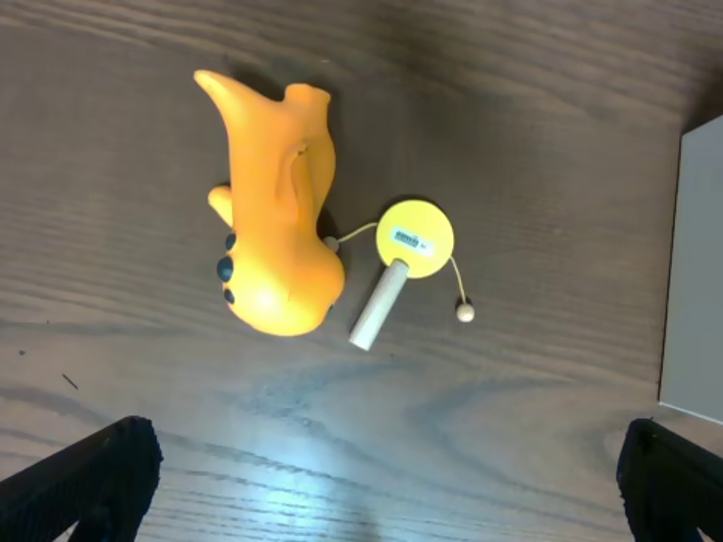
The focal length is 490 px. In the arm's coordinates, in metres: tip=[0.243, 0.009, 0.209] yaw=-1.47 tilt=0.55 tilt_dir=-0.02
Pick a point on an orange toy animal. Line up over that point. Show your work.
Orange toy animal: pixel (279, 268)
Going straight down, the gripper lands at: (353, 355)
Error right in the image ≈ -0.040 m
Error up in the image ≈ 0.049 m
Image right, in the arm's axes = (cos(yaw), sin(yaw)) = (cos(-1.47), sin(-1.47)) = (0.101, -0.995)
Image up, in the arm's axes = (-sin(yaw), cos(yaw)) = (0.995, 0.101)
Move = error right · image right + error up · image up = -0.040 · (0.101, -0.995) + 0.049 · (0.995, 0.101) = (0.045, 0.045) m
Target = tip + move = (0.243, 0.009) + (0.045, 0.045) = (0.288, 0.054) m
Distance to move = √(0.045² + 0.045²) = 0.064 m
Lined up before the move (within 0.02 m)? 0.064 ≥ 0.02, so no
